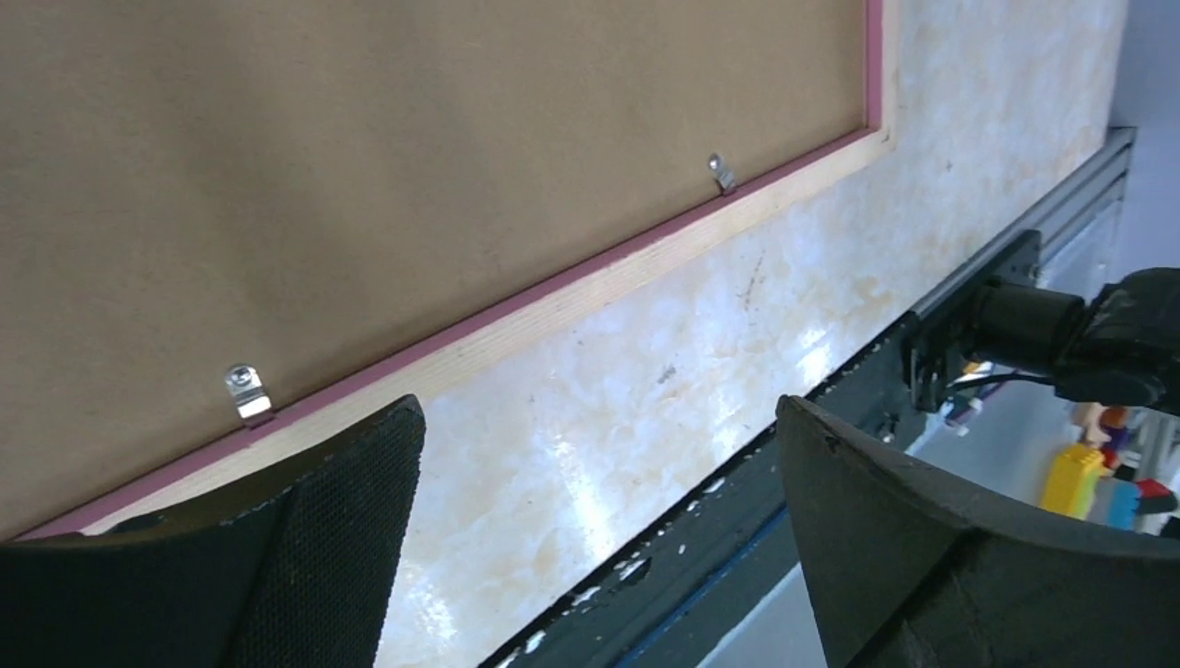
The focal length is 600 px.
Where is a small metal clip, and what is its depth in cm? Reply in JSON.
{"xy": [244, 382], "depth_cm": 18.0}
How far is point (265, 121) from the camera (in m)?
0.16
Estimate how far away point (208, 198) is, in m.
0.16
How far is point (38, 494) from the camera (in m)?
0.16
